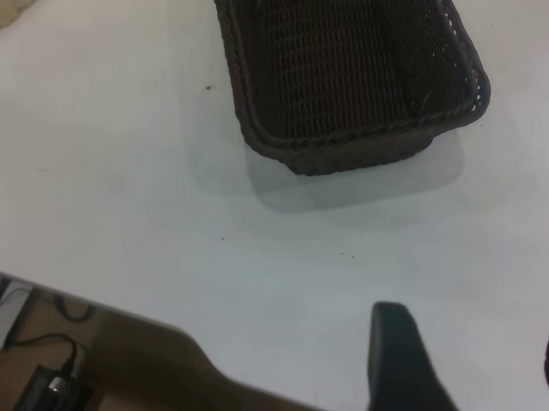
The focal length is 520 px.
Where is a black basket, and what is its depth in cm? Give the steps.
Location: (360, 150)
Edge pixels: (232, 88), (490, 88)
Size in the image = 490 − 232 = 258 px
Real size ≈ 19.8 cm
Depth = focal length × real size / size in the image = 520 × 19.8 / 258 = 39.9 cm
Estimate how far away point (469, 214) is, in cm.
46.5
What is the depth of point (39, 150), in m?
0.518
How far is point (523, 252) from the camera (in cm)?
44.7
